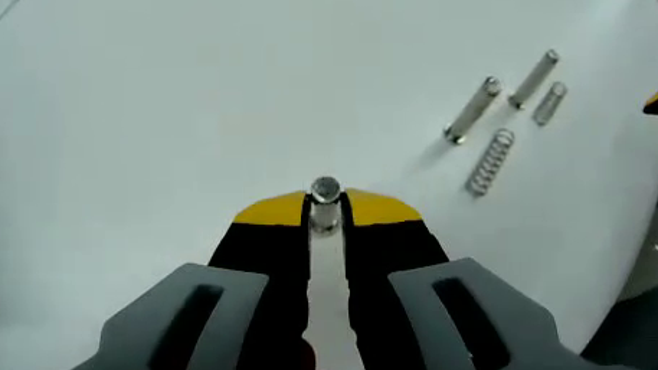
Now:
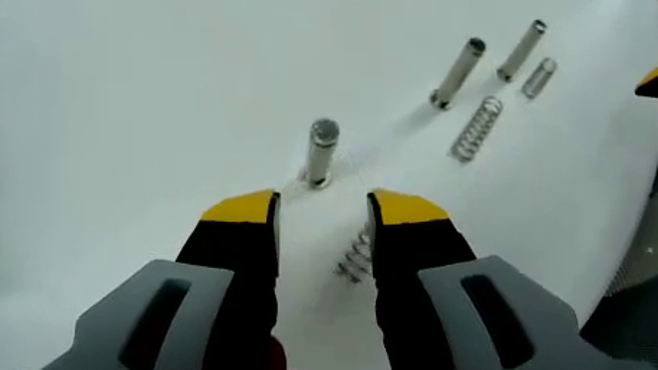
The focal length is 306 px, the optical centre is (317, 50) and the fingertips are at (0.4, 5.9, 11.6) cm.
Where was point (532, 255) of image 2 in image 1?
[541, 279]
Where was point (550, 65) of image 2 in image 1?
[560, 89]
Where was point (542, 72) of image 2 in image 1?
[552, 97]
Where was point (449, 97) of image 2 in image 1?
[463, 132]
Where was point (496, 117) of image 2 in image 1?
[508, 148]
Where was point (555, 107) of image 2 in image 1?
[565, 131]
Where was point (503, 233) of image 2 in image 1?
[514, 262]
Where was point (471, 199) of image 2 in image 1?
[486, 232]
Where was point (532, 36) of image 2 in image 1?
[544, 66]
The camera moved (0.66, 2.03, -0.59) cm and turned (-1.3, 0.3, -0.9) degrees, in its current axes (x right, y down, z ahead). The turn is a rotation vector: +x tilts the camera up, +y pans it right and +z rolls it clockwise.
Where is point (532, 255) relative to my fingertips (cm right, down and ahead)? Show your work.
In image 1: (541, 279)
Lens distortion: too large to triangulate
Depth: about 12.2 cm
Right of the camera: about 13.4 cm
Down from the camera: about 12.8 cm
Offset = (right, down, depth) - fingertips = (13.4, 12.8, 12.2) - (0.4, 5.9, 11.6) = (13.0, 6.9, 0.6) cm
If I closed now, would that point be between the fingertips? no
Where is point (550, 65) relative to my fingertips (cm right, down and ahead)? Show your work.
In image 1: (560, 89)
Lens distortion: too large to triangulate
Depth: about 21.4 cm
Right of the camera: about 20.8 cm
Down from the camera: about 1.3 cm
Offset = (right, down, depth) - fingertips = (20.8, 1.3, 21.4) - (0.4, 5.9, 11.6) = (20.4, -4.6, 9.8) cm
If I closed now, would that point be between the fingertips? no
